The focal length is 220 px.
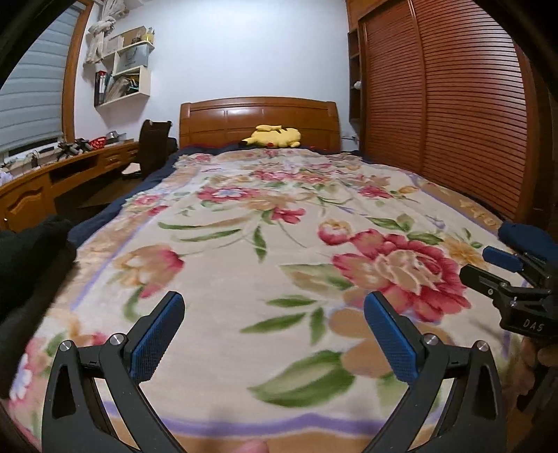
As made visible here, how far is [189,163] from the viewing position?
129.0 centimetres

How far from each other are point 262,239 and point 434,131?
1.107 metres

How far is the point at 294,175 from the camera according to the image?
3.031 feet

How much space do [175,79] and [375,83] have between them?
1.691 meters

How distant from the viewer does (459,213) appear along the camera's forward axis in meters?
0.511

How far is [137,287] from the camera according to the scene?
277 mm

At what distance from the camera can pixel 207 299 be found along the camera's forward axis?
10.65 inches

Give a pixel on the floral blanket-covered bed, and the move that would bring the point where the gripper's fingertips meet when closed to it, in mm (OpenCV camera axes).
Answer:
[272, 244], offset (-3, -15, 274)

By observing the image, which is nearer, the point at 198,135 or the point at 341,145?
the point at 198,135

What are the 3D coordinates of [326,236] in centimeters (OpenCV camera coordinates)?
(10.8, 0.5, 43.7)

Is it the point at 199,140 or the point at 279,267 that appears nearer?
the point at 279,267

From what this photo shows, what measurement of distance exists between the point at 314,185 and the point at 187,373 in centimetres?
72.3

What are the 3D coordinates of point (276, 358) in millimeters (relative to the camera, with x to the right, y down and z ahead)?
(2, 127, 195)

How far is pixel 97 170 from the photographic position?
1.038m

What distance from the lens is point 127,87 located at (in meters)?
1.237

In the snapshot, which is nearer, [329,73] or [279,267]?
[279,267]

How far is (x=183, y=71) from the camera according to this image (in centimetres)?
141.5

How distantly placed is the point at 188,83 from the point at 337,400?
2166 mm
